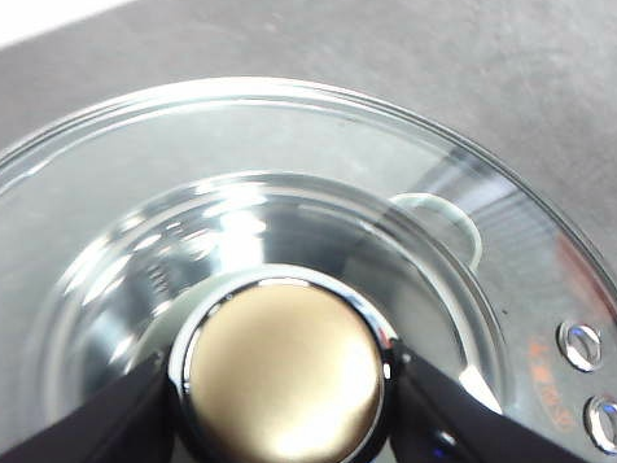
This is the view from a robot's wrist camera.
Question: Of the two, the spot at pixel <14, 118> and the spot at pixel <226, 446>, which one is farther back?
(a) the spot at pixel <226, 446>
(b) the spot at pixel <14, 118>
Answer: b

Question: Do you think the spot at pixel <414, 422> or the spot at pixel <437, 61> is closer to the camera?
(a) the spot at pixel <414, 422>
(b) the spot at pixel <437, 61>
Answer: a

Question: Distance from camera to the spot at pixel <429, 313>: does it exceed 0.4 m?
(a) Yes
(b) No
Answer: b

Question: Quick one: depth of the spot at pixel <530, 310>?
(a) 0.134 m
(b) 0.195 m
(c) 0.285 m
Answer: b

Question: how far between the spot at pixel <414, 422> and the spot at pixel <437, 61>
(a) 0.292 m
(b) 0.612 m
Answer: b

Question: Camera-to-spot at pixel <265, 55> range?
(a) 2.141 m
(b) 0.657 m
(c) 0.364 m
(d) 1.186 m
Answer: b

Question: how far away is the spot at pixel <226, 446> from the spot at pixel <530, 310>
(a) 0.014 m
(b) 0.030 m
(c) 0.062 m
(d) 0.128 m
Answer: d

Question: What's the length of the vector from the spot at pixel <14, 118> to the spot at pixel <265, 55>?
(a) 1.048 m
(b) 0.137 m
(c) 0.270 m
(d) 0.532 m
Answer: c

